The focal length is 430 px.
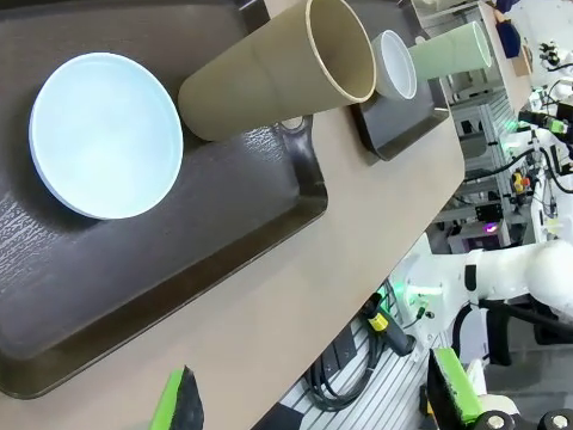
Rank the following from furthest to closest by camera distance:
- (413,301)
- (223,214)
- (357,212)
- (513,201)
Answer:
1. (513,201)
2. (413,301)
3. (357,212)
4. (223,214)

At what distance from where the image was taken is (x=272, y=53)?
1.000 feet

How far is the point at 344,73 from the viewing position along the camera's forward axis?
13.92 inches

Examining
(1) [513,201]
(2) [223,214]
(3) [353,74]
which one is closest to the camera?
(3) [353,74]

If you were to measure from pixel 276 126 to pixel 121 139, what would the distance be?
9.74 inches

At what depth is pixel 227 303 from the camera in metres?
0.434

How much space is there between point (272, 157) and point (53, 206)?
0.281 metres

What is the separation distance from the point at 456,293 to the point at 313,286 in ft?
1.536

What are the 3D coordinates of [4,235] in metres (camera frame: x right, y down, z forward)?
(-0.196, 0.015, 0.256)

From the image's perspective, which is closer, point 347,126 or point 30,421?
point 30,421

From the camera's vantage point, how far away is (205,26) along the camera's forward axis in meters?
0.439

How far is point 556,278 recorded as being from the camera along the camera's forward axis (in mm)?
732

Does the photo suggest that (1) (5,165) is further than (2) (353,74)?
No

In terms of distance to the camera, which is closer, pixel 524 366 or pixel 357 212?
pixel 357 212

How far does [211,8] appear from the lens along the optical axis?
44.8 centimetres

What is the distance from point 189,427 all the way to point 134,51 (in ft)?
1.128

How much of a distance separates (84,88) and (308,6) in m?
0.174

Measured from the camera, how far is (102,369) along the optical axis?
308 millimetres

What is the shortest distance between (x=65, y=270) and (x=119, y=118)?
0.121 metres

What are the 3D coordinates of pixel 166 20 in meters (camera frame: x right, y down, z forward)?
(-0.121, -0.194, 0.395)

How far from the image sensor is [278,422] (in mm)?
661

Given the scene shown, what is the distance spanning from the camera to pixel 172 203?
385 mm

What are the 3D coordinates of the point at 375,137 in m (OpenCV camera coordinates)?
(0.145, -0.125, 0.688)
